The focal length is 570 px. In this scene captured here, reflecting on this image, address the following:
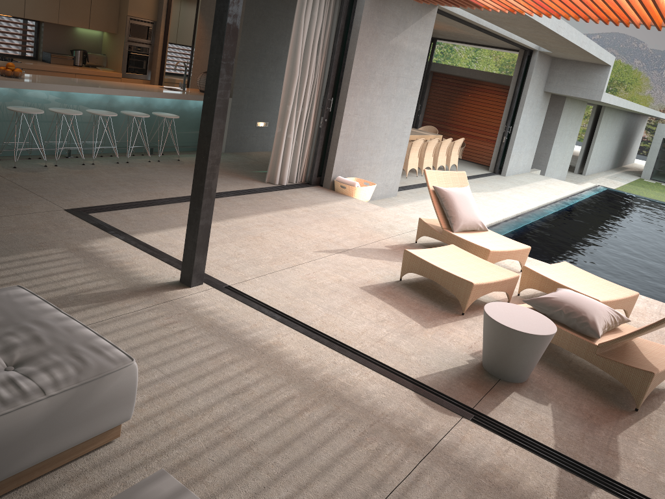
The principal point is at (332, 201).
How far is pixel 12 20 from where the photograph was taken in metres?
8.86

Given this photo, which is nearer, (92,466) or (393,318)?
(92,466)

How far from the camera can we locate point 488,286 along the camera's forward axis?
15.6 feet

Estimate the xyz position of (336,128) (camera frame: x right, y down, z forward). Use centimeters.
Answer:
(6, -103, 814)

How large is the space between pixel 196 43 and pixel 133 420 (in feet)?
25.9

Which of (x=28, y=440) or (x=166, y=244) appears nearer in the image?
(x=28, y=440)

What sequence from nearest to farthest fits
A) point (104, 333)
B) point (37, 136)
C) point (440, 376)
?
point (104, 333)
point (440, 376)
point (37, 136)

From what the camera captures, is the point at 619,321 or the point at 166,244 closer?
the point at 619,321

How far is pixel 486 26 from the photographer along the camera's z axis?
11.3 metres

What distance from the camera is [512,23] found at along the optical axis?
9.86m

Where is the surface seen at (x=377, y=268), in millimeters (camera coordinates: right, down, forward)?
(425, 633, 5399)

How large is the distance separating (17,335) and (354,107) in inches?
249

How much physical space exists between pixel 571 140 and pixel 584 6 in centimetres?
1541

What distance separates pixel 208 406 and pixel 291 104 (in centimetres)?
528

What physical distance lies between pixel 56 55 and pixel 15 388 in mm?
8338

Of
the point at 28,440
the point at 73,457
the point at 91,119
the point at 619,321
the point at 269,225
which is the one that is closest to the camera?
the point at 28,440

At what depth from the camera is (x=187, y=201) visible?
6.36m

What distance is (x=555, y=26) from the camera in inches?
390

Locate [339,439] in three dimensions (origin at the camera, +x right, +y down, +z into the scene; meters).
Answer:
(0.04, 1.17, 2.82)

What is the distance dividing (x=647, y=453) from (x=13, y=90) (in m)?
6.94

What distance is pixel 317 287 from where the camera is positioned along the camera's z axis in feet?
15.4

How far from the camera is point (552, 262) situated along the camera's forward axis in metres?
7.91

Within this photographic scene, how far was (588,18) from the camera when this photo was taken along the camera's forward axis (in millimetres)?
6750
